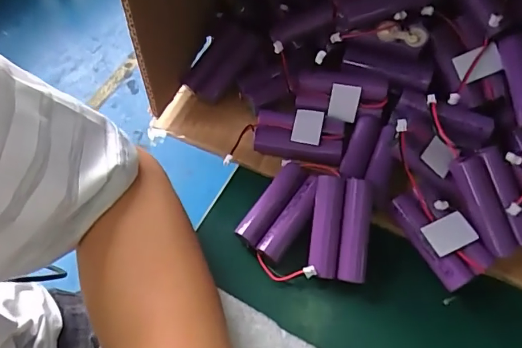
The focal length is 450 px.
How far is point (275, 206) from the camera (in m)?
0.30
